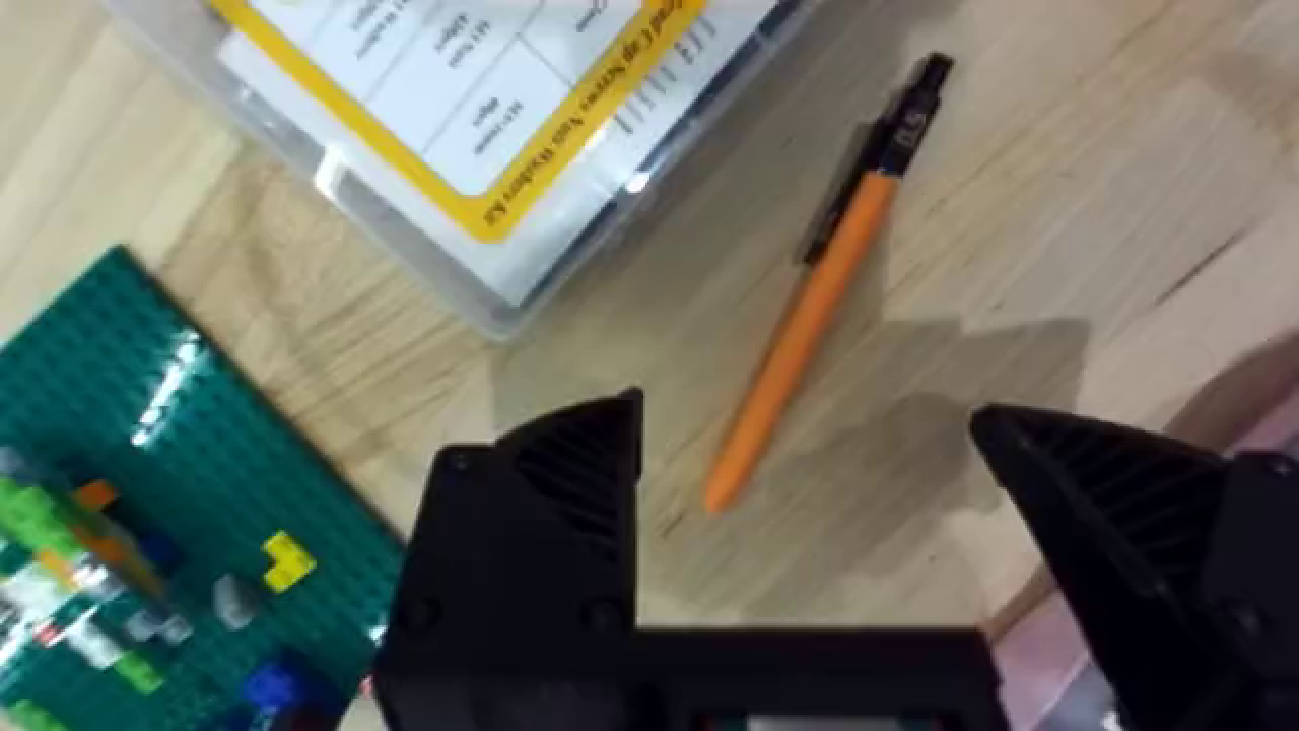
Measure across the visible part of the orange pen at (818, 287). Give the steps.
Actual span ≈ 14.5 cm
Edge pixels: (706, 504), (938, 55)
Apparent span = √((938 - 706)² + (504 - 55)²) = 505 px
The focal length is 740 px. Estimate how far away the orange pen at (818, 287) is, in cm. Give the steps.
Distance from the camera = focal length · actual span / apparent span = 740 · 14.5 / 505 = 21.2 cm
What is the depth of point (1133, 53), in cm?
20.2
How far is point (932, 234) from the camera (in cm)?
21.7
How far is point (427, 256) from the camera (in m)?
0.19
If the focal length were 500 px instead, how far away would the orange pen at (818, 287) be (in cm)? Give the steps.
Distance from the camera = focal length · actual span / apparent span = 500 · 14.5 / 505 = 14.4 cm
